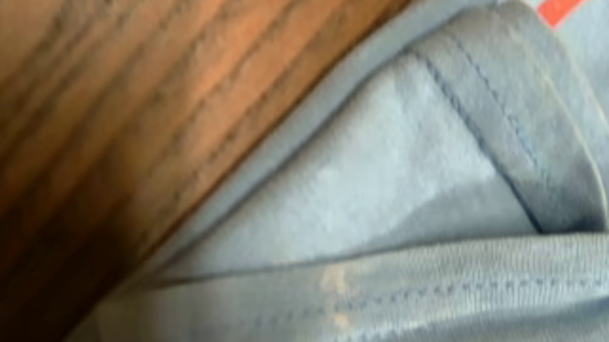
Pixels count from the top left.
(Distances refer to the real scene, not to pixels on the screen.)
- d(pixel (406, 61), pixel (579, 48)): 5 cm
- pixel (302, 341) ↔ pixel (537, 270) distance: 4 cm
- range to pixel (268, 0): 12 cm
